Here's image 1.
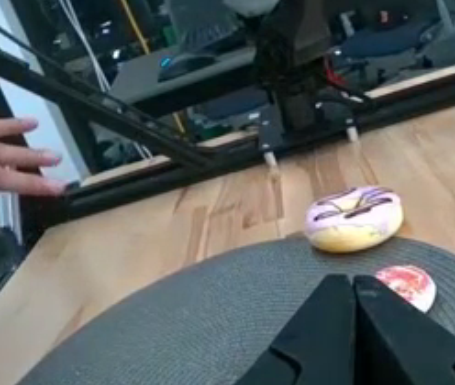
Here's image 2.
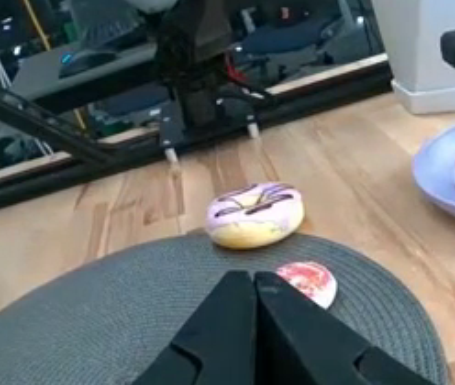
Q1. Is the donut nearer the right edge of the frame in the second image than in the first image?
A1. No.

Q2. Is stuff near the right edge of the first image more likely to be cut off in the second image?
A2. No.

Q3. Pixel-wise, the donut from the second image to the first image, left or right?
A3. Right.

